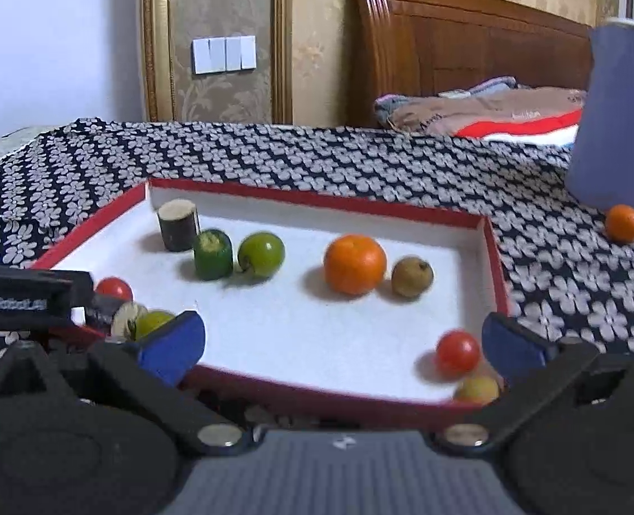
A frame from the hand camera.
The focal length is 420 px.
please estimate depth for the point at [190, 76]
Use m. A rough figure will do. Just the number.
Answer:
0.97
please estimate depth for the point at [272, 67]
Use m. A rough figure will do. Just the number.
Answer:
1.07
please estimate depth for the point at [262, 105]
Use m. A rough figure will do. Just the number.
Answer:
1.11
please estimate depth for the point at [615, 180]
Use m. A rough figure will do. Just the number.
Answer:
0.39
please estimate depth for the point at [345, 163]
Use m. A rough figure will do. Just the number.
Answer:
0.52
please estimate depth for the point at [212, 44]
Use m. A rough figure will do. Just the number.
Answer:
0.95
